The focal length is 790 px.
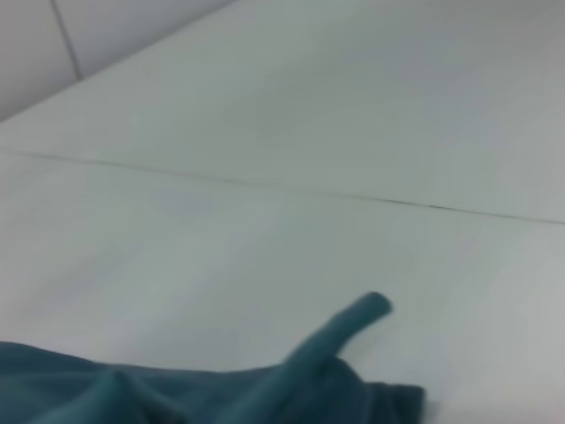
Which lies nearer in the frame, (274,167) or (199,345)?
(199,345)

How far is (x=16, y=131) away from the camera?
0.878m

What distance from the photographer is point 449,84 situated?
26.48 inches

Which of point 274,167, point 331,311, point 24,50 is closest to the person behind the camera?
point 331,311

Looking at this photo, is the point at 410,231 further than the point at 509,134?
No

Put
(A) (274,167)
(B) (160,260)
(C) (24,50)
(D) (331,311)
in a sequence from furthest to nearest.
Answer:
(C) (24,50) → (A) (274,167) → (B) (160,260) → (D) (331,311)

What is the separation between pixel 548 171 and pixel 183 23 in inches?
29.61

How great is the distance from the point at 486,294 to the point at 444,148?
0.186 meters

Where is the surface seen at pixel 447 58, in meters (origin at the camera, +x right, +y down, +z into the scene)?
(0.150, -0.140, 0.733)

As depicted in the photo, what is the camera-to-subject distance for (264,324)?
0.424 metres

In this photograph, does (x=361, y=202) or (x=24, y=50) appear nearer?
(x=361, y=202)

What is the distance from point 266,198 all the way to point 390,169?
89 millimetres

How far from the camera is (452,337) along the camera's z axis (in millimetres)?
377

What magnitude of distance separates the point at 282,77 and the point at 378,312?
0.449 m

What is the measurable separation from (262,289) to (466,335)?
0.127m

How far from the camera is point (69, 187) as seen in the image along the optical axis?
68.1cm

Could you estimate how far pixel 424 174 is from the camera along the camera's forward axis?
537 millimetres

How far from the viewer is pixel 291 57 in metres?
0.867

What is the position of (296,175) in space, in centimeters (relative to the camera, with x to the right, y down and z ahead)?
(1.1, -2.7, 58.6)

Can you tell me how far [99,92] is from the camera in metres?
0.934

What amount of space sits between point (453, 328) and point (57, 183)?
16.73 inches

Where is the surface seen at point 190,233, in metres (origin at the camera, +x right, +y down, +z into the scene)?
(-0.063, 0.015, 0.541)

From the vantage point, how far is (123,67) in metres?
1.017
